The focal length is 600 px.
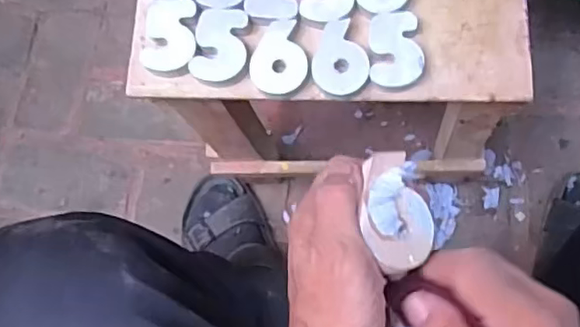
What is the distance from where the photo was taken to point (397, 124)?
0.846 metres

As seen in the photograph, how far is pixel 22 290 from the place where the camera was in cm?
31.3

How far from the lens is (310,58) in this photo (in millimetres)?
484

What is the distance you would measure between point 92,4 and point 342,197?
0.802 meters

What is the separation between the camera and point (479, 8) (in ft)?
1.598

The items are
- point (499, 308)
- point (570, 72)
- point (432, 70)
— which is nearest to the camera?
point (499, 308)

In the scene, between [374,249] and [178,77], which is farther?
[178,77]

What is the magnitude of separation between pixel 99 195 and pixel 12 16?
0.327 m

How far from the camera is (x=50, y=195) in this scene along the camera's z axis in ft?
2.951

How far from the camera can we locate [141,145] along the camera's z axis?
89.5 centimetres

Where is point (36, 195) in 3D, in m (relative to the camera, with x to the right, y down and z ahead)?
(-0.347, 0.043, 0.905)

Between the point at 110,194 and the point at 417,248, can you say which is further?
the point at 110,194

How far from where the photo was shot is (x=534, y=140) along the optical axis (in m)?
0.816

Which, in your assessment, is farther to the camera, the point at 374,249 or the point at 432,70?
the point at 432,70

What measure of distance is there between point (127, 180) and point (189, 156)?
9.3 centimetres

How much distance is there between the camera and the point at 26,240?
33.4 cm

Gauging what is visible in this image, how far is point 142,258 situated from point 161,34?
0.217 m

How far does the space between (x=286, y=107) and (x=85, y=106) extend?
29.3cm

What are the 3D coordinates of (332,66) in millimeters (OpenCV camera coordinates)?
(35, -77, 479)

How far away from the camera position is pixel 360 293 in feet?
0.949

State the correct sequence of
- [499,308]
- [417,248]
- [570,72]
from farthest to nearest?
[570,72]
[417,248]
[499,308]

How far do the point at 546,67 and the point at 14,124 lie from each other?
0.786 m

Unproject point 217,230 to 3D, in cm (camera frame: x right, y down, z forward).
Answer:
(-8.9, 8.4, 79.2)
